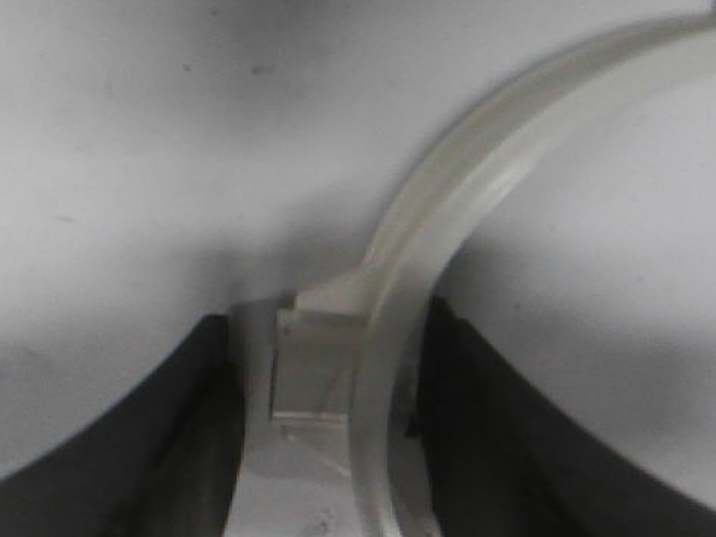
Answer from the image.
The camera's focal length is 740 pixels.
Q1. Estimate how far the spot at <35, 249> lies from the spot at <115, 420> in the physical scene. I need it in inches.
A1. Close to 1.7 in.

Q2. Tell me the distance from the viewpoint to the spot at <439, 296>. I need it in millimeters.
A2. The depth is 127 mm.

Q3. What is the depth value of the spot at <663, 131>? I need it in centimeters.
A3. Depth: 12.5 cm.

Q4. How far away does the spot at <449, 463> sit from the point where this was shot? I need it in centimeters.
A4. Somewhere near 11.1 cm.

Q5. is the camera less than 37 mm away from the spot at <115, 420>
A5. no

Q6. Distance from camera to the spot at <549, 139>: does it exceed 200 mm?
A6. no

